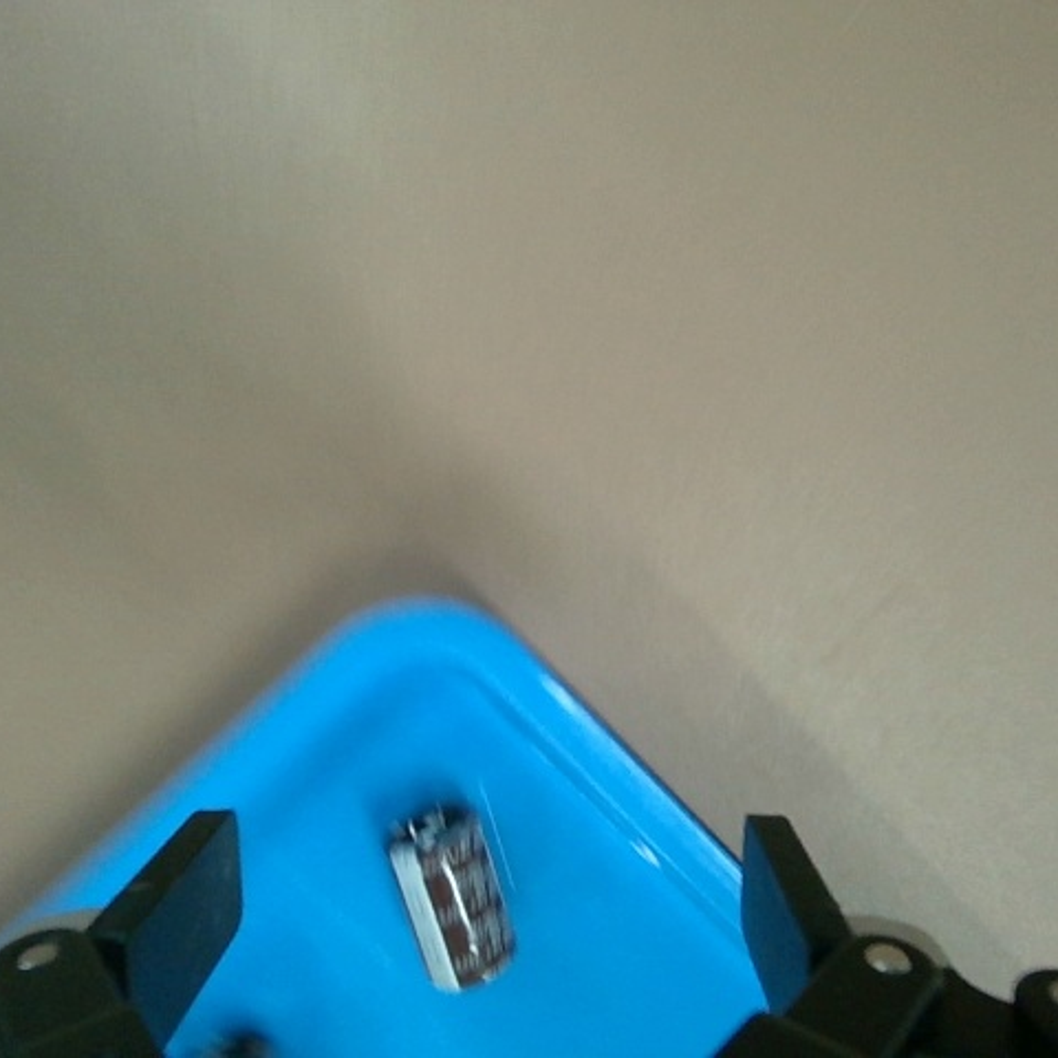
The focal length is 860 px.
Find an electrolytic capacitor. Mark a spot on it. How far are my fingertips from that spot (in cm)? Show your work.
Where the fingertips would meet: at (491, 861), depth ≈ 16.4 cm
Electrolytic capacitor: at (450, 895), depth ≈ 25.8 cm
Forward = object depth − fingertip depth = 25.8 − 16.4 = 9.4 cm
Right of the fingertips ≈ -1.8 cm
Down from the fingertips ≈ 4.6 cm
Total distance = √(forward² + right² + down²) = √(9.4² + (-1.8)² + 4.6²) = 10.6 cm
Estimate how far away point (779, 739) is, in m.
0.272
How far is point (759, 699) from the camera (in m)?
0.270
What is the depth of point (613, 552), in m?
0.261
